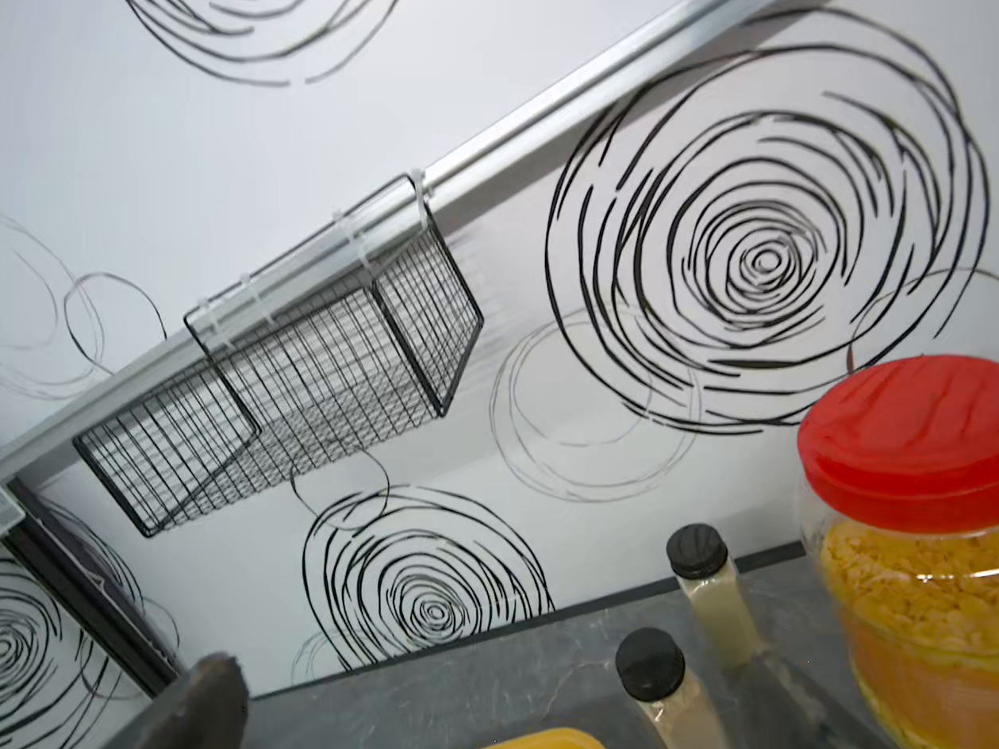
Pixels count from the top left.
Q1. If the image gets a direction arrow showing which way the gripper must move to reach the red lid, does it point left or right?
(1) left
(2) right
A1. (2)

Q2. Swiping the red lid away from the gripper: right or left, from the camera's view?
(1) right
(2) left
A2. (1)

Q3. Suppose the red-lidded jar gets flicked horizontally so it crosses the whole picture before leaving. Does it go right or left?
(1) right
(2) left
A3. (2)

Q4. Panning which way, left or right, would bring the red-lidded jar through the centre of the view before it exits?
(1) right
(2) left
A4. (1)

